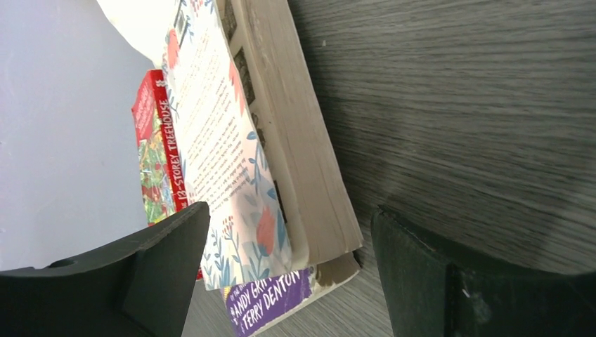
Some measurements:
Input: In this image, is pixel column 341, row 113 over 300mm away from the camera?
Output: no
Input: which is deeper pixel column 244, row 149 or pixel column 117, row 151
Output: Pixel column 117, row 151, by depth.
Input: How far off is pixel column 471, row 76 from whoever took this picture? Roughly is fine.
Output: 121mm.
